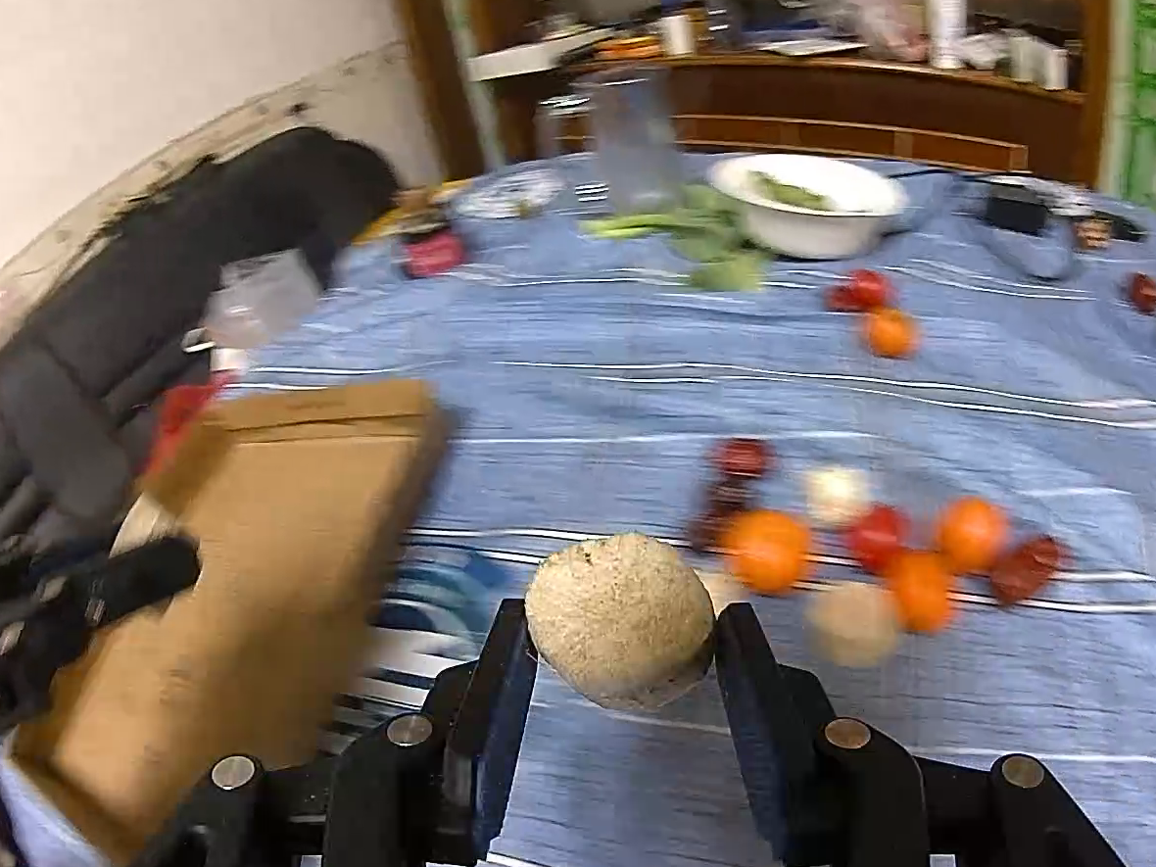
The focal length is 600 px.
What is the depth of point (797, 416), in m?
0.315
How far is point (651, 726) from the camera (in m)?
0.214
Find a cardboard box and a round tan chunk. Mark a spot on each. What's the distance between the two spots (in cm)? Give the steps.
Cardboard box: pixel (288, 529), depth: about 31.8 cm
Round tan chunk: pixel (618, 632), depth: about 10.4 cm
Gap in the image plane: about 19.8 cm
Depth gap = 31.8 - 10.4 = 21.4 cm
Distance = sqrt(gap in the image plane^2 + depth gap^2) = sqrt(19.8^2 + 21.4^2) = 29.2 cm
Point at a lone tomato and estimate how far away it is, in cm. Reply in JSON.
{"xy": [866, 289], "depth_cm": 37.0}
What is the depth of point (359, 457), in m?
0.356
